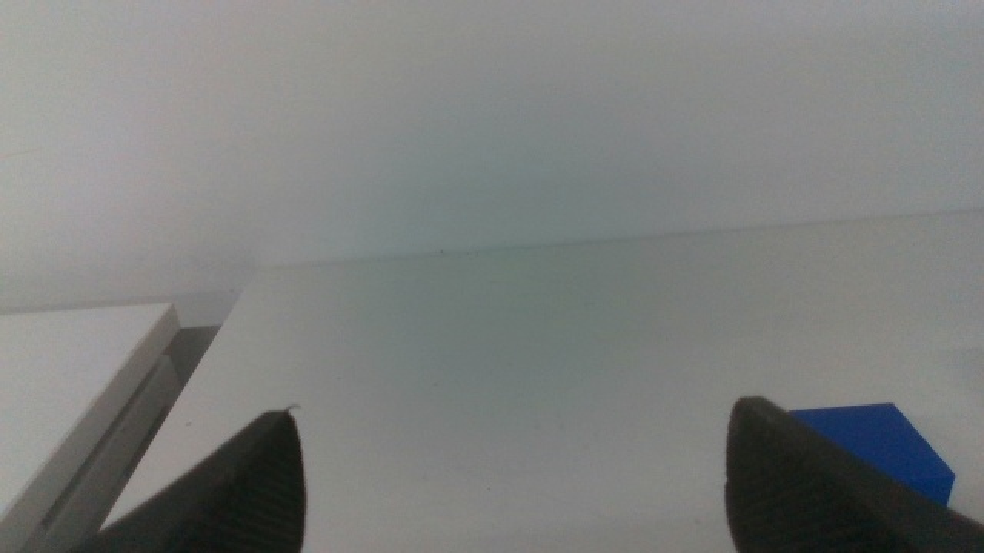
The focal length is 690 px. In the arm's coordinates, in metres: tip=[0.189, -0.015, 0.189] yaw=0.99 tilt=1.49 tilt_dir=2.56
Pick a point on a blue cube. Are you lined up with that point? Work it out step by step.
Blue cube: at (869, 429)
Spot straight below the gripper: below the picture
Offset right in the picture ≈ 0.157 m
Offset up in the picture ≈ 0.152 m
Picture right, in the arm's axes = (cos(yaw), sin(yaw)) = (cos(0.99), sin(0.99)) = (0.549, 0.836)
Picture up, in the arm's axes = (-sin(yaw), cos(yaw)) = (-0.836, 0.549)
Move = offset right × picture right + offset up × picture up = 0.157 × (0.549, 0.836) + 0.152 × (-0.836, 0.549) = (-0.041, 0.215) m
Goal = tip + move = (0.189, -0.015) + (-0.041, 0.215) = (0.148, 0.200) m
Length of the move = √((-0.041)² + 0.215²) = 0.219 m
Lined up (within 0.02 m)? 0.219 ≥ 0.02, so no
